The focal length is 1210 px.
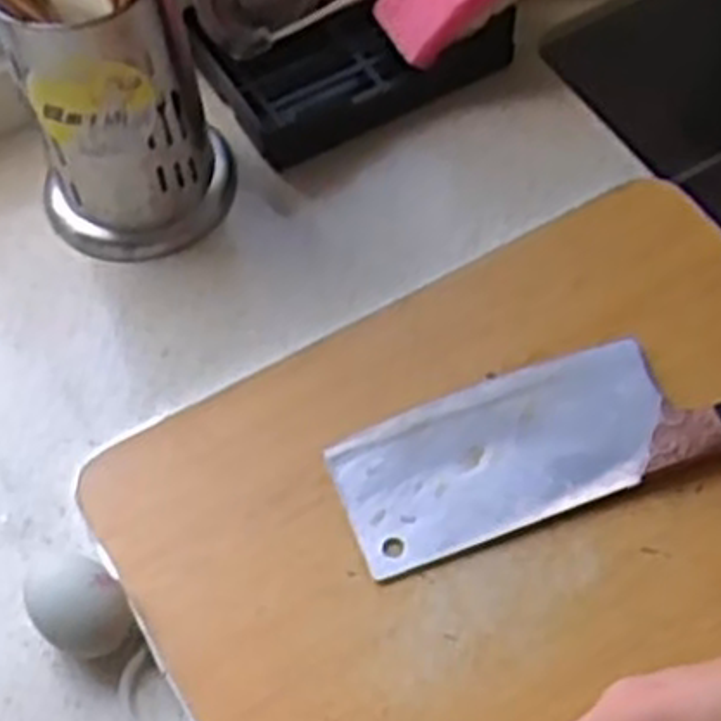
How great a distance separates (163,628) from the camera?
60.2 centimetres

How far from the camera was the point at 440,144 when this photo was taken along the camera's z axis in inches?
31.41

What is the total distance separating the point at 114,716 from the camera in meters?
0.587

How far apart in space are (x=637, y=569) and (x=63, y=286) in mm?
382

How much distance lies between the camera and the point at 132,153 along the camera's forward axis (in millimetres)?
704

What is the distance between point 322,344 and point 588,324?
151 mm

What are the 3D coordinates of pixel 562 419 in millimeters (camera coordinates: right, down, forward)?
(108, 32, 650)

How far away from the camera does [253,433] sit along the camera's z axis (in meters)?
0.663

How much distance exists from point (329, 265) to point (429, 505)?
18.8cm

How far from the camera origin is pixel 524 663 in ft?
1.874

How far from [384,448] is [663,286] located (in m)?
0.191

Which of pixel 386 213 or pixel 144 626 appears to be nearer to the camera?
pixel 144 626

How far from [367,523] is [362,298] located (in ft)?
0.531

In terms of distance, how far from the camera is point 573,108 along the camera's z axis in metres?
0.813

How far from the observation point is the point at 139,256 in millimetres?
758

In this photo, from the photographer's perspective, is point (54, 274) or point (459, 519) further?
point (54, 274)

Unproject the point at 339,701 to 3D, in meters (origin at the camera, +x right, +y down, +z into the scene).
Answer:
(-0.010, 0.164, 0.573)

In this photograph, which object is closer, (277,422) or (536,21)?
(277,422)

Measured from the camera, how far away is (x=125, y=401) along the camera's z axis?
27.20 inches

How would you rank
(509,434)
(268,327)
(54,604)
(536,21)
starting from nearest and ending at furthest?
(54,604) < (509,434) < (268,327) < (536,21)

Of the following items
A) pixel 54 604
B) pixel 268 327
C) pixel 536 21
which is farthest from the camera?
pixel 536 21

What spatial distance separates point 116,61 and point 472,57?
254mm

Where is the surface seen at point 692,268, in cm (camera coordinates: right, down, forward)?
(19.0, -5.2, 70.5)
